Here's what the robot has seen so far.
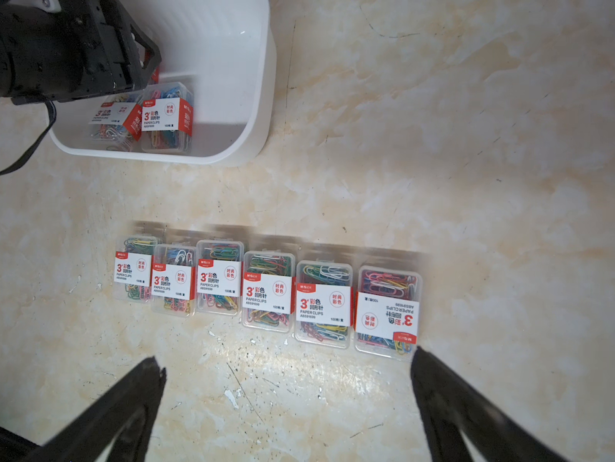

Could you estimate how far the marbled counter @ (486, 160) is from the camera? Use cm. 23.8
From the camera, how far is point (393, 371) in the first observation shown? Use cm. 25.1
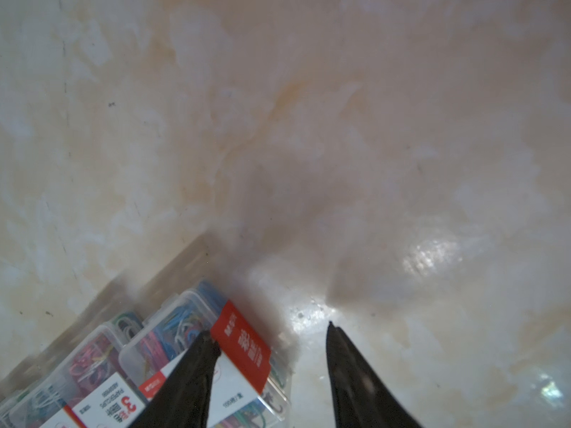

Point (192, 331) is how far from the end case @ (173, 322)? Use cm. 1.0
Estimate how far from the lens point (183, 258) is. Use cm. 12.1
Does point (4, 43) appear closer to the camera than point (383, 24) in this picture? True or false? false
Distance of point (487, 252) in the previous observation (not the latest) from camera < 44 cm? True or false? true
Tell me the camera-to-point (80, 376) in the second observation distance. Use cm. 12.2
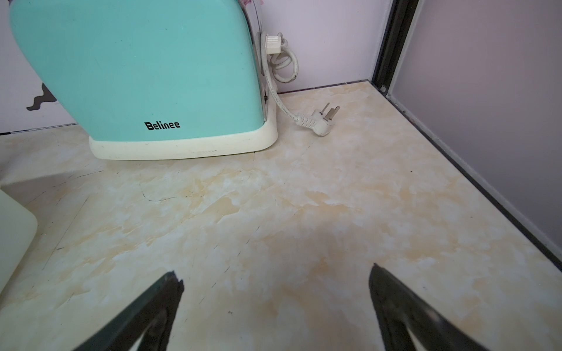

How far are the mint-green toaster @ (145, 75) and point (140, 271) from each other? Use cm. 19.2
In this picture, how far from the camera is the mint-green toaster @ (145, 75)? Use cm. 21.7
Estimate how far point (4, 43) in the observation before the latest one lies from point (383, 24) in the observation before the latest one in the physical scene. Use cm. 17.9
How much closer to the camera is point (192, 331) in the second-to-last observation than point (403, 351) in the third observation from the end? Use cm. 12.5
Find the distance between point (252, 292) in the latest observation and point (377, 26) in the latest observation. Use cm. 47.7
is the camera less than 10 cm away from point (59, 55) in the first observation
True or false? false
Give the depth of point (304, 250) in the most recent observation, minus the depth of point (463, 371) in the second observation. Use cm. 8.6
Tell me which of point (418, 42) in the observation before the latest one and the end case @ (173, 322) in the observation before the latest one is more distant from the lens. end case @ (173, 322) in the observation before the latest one
